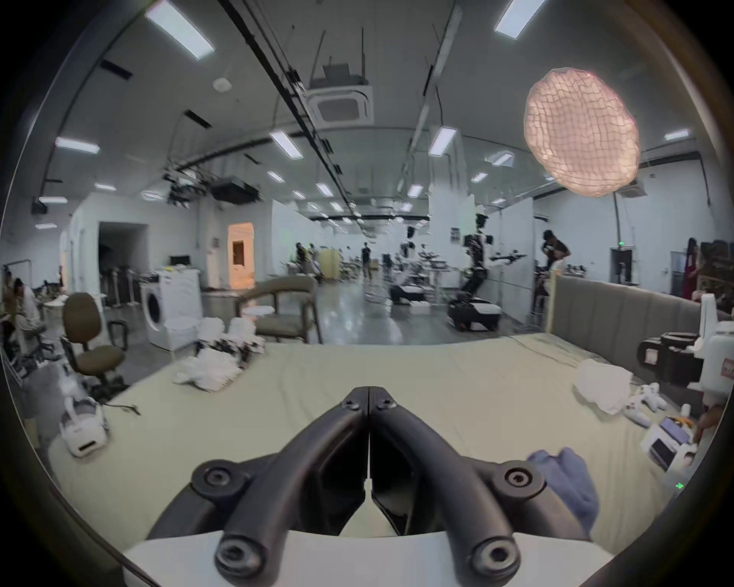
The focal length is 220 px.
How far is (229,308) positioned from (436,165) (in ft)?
21.91

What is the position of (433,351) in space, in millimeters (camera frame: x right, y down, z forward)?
(301, 264, 940)

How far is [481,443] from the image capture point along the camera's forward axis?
0.39m

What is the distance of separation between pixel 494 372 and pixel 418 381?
30.8 cm

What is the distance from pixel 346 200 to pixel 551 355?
27.300ft

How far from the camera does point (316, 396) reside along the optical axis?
2.019 feet

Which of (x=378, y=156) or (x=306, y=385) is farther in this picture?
(x=378, y=156)

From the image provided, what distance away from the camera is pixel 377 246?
7996 millimetres

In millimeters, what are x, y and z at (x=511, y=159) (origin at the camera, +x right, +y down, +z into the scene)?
(5056, -4708, 5520)

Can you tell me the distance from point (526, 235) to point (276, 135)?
462.7 centimetres

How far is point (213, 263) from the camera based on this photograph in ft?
20.55

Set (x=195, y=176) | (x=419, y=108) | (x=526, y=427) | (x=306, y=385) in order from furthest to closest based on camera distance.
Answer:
(x=195, y=176)
(x=419, y=108)
(x=306, y=385)
(x=526, y=427)

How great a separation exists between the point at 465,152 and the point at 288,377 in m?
7.72

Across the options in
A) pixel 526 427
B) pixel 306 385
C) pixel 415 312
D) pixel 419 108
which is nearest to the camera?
pixel 526 427

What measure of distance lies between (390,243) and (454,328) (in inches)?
219.89

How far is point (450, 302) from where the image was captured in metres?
2.82

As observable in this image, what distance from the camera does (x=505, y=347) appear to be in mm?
905

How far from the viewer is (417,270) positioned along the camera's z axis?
4444 millimetres

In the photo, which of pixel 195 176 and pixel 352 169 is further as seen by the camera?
pixel 352 169

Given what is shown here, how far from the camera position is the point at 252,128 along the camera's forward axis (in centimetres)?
413.9

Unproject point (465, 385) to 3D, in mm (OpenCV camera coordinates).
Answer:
(332, 310, 642)

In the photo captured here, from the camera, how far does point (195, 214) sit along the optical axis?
5.80m
